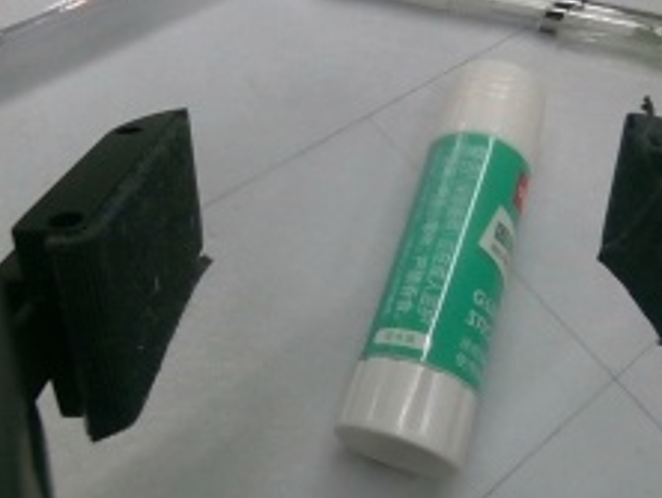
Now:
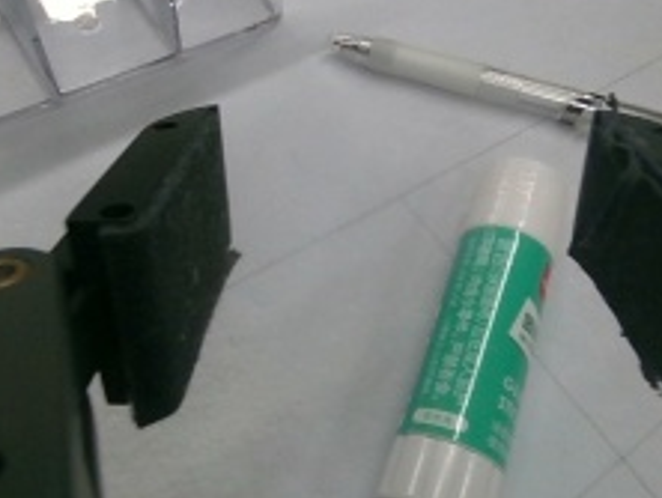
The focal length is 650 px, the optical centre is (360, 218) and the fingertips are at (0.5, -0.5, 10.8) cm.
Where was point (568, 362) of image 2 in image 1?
[551, 279]
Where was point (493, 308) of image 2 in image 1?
[464, 221]
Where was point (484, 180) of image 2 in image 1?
[454, 88]
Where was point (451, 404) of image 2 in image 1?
[414, 321]
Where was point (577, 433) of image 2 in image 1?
[562, 353]
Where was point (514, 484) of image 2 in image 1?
[491, 407]
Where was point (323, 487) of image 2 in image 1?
[284, 423]
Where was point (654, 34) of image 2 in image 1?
out of view
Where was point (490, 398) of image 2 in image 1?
[459, 314]
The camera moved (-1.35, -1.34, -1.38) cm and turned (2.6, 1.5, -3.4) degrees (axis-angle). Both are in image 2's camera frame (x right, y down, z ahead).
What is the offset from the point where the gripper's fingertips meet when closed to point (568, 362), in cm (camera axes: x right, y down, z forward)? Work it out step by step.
Match in image 1: (551, 279)
Lens distortion: small
Without the rotation = (551, 279) rotated by (-2.6, -1.5, 3.4) degrees = (529, 319)
Parallax in y = 319 - 362 = -43 px
Pixels from centre = 319 - 218 = 101 px
Depth = (focal length * move down - pixels from centre * move ahead) / parallax = (650 * (-1.34) - 101 * (-1.38)) / (-43) = (-871 - (-139.38)) / (-43) = -731.62 / (-43) = 17.0 cm
Right of the camera = (x - centre x) * depth / focal length = (568 - 360) * 17.0 / 650 = 5.4 cm
Down from the camera = (y - centre y) * depth / focal length = (362 - 218) * 17.0 / 650 = 3.8 cm
From the fingertips = (right, down, depth) - fingertips = (5.4, 3.8, 17.0) - (0.5, -0.5, 10.8) = (4.9, 4.3, 6.2) cm
Is that point where the fingertips would close? no
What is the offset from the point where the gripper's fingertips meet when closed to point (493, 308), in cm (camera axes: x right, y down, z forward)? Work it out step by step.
Match in image 1: (464, 221)
Lens distortion: small
Without the rotation = (464, 221) rotated by (-2.6, -1.5, 3.4) degrees = (446, 256)
Parallax in y = 256 - 308 = -52 px
Pixels from centre = 256 - 218 = 38 px
Depth = (focal length * move down - pixels from centre * move ahead) / parallax = (650 * (-1.34) - 38 * (-1.38)) / (-52) = (-871 - (-52.44)) / (-52) = -818.56 / (-52) = 15.7 cm
Right of the camera = (x - centre x) * depth / focal length = (493 - 360) * 15.7 / 650 = 3.2 cm
Down from the camera = (y - centre y) * depth / focal length = (308 - 218) * 15.7 / 650 = 2.2 cm
From the fingertips = (right, down, depth) - fingertips = (3.2, 2.2, 15.7) - (0.5, -0.5, 10.8) = (2.7, 2.7, 4.9) cm
Is that point where the fingertips would close? no
